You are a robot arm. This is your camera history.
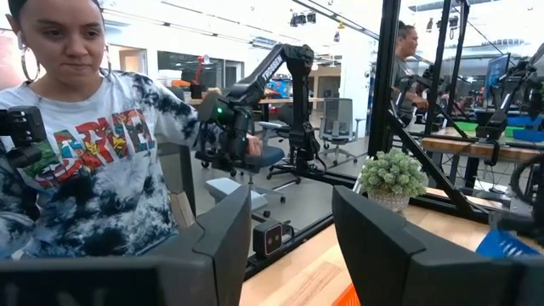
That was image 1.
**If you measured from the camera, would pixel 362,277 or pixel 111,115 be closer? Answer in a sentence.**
Pixel 362,277 is in front.

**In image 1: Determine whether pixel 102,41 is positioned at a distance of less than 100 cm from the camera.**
Yes.

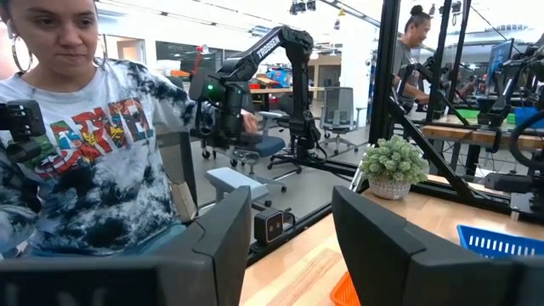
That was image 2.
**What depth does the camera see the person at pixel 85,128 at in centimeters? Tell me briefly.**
Around 48.3 cm.

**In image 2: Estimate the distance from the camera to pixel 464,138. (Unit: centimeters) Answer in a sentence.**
Its depth is about 167.6 cm.

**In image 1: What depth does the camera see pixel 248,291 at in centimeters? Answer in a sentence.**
The camera is 33.8 cm from pixel 248,291.

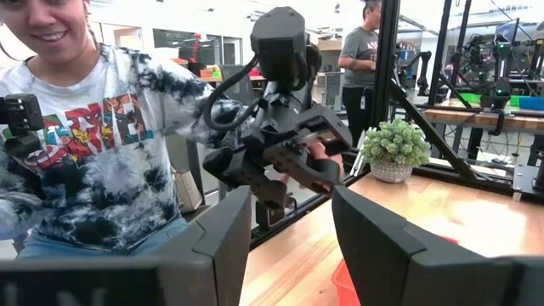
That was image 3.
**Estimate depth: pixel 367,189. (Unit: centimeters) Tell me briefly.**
Maybe 56.6 cm.

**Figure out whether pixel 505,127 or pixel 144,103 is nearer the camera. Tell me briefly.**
pixel 144,103

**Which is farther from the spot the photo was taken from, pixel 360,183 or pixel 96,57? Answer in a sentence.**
Pixel 360,183 is deeper.

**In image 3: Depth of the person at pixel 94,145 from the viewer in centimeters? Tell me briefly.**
Approximately 48.1 cm.

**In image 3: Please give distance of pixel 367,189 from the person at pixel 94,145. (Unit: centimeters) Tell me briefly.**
~52.5 cm

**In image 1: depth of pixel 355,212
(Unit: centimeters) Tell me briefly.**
8.5 cm from the camera.

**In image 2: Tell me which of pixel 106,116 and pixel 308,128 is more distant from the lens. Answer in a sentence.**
That's pixel 308,128.

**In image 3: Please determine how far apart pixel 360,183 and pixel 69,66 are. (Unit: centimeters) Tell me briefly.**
roughly 58.2 cm

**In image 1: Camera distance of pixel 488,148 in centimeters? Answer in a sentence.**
It's 162.9 cm away.

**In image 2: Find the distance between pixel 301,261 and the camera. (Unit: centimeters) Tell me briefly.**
About 38.0 cm from the camera.

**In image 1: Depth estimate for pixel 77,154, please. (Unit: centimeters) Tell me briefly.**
47.9 cm.

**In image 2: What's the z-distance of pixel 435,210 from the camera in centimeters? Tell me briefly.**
Maybe 54.8 cm.

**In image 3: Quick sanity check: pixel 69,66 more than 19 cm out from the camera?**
Yes.

